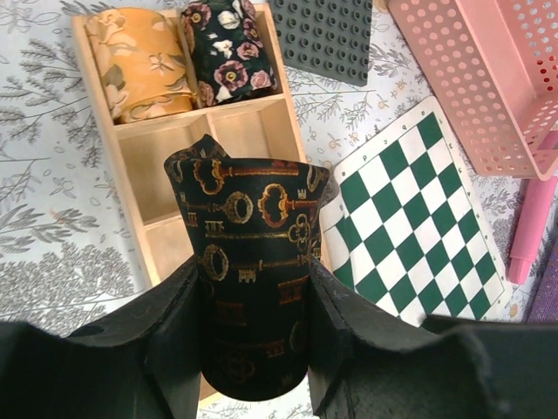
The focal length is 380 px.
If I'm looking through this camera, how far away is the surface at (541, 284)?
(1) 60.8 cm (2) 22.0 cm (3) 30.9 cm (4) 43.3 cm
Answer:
1
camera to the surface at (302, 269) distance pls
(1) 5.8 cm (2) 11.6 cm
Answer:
2
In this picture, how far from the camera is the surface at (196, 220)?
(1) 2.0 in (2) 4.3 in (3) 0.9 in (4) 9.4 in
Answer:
2
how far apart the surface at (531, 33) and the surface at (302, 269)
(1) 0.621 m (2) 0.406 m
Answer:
1
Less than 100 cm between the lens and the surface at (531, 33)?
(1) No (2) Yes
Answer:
2
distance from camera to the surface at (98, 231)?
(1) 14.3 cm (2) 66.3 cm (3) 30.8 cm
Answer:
3
